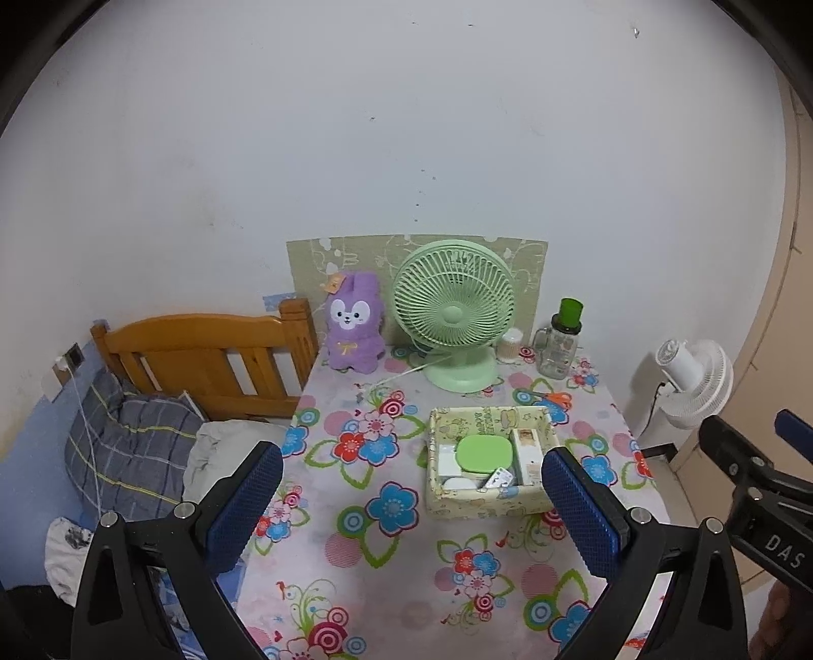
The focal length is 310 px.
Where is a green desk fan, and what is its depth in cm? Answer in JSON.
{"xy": [452, 290], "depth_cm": 47.0}
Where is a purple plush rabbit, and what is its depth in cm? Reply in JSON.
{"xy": [354, 308], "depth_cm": 65.7}
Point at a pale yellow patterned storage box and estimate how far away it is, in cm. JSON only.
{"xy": [450, 425], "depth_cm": 49.9}
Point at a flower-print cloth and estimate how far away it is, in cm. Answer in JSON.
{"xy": [351, 571], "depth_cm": 35.8}
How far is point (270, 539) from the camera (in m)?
0.387
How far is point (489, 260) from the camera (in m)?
0.449
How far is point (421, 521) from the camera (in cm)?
42.6
